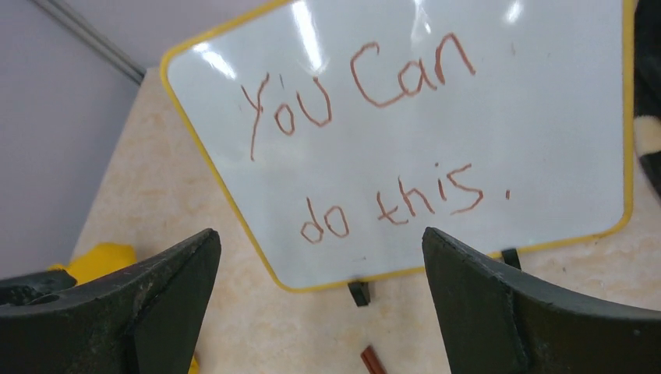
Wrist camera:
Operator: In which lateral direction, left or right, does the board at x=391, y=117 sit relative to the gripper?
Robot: right
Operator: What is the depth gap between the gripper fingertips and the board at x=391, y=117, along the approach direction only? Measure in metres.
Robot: 0.145 m
